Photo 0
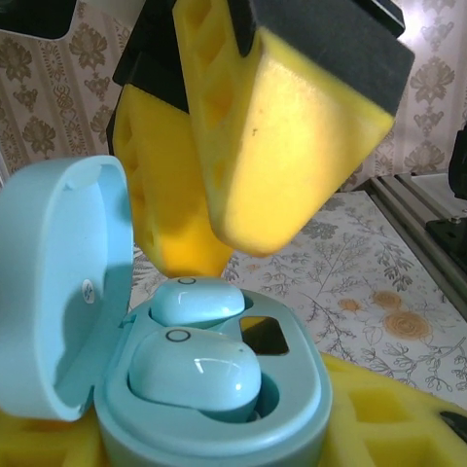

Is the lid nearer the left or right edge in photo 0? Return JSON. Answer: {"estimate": "left"}
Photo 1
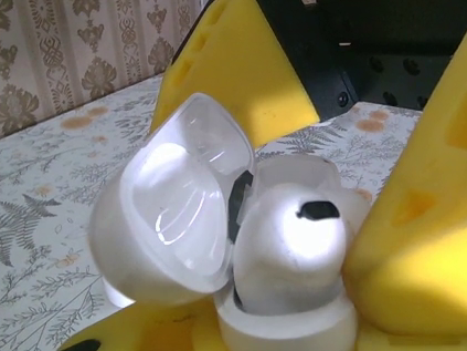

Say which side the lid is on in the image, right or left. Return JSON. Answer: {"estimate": "left"}
